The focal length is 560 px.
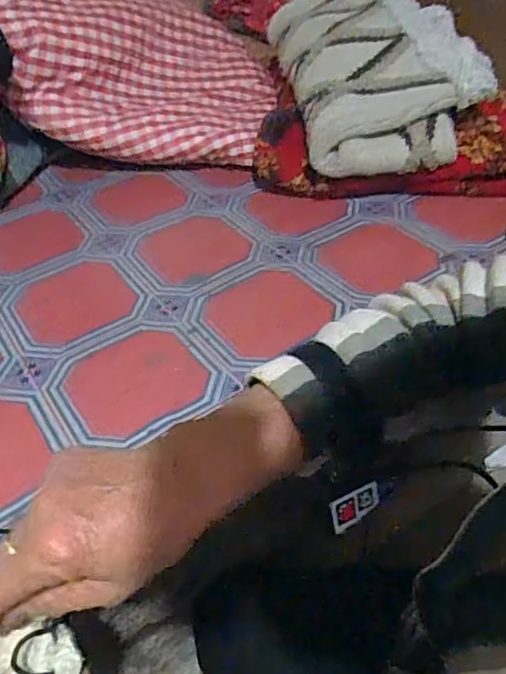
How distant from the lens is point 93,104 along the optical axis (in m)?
0.874

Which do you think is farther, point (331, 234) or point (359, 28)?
point (359, 28)

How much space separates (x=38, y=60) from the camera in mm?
805

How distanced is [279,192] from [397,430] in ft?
1.797

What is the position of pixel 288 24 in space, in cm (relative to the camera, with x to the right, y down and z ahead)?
(6.0, -52.1, 95.3)

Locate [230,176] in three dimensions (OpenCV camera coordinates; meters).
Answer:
(-0.036, -0.256, 0.908)

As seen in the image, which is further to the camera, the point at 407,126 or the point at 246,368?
the point at 407,126

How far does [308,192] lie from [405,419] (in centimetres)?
52.0

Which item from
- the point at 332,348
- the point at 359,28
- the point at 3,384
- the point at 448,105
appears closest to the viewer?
the point at 332,348

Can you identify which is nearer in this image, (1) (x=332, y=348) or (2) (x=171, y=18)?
(1) (x=332, y=348)

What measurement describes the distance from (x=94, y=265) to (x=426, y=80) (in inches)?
19.40

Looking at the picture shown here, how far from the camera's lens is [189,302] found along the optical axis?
0.658 meters

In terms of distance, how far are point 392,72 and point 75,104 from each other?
46.4 centimetres

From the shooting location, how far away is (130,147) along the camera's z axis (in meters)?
0.856

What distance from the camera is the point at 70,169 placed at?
922 millimetres

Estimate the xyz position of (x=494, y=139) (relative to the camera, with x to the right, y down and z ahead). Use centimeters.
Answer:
(33.1, -27.0, 76.9)

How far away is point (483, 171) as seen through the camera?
2.498 ft

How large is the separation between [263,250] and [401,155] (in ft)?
0.731

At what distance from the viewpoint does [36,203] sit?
32.78 inches

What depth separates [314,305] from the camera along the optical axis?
635 mm

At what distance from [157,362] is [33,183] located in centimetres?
46.1

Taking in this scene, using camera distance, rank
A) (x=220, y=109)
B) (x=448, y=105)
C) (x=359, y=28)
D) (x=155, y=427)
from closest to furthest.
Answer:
(x=155, y=427) → (x=448, y=105) → (x=359, y=28) → (x=220, y=109)

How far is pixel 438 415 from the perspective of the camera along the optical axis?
13.42 inches
